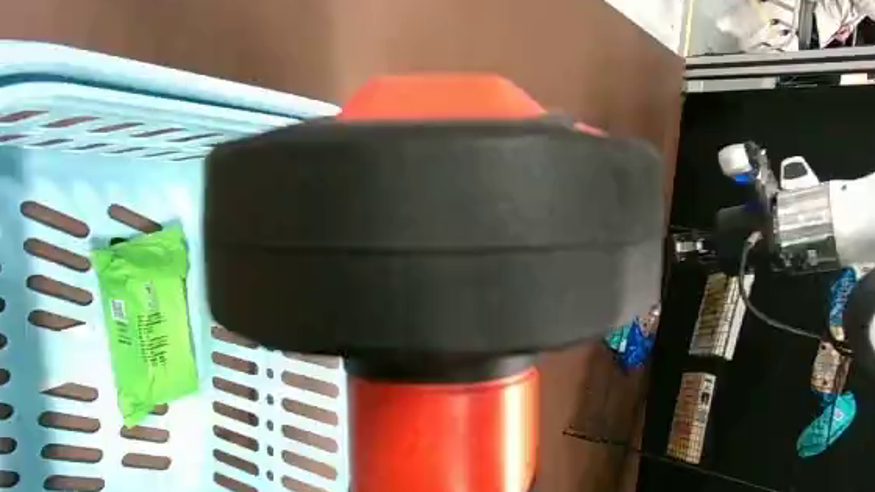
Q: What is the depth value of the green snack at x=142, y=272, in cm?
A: About 39.1cm
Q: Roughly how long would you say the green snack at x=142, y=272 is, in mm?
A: About 114mm
